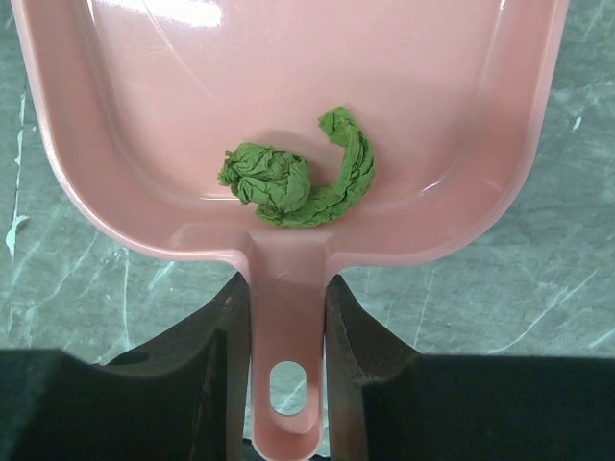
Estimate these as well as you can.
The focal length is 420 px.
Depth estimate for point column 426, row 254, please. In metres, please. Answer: The camera is 0.126 metres from point column 426, row 254.
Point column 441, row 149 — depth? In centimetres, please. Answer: It's roughly 13.8 centimetres from the lens.
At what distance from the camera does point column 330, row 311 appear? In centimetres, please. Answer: Around 10.8 centimetres.
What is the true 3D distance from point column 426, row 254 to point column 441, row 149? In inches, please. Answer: Looks like 1.5 inches.
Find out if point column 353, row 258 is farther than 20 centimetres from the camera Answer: nope
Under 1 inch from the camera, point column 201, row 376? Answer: nope
